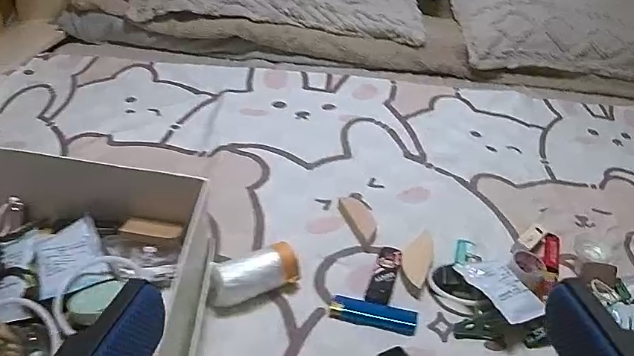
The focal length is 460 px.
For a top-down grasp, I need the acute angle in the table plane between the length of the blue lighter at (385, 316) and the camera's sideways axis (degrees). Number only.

15

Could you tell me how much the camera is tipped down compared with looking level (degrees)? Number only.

34

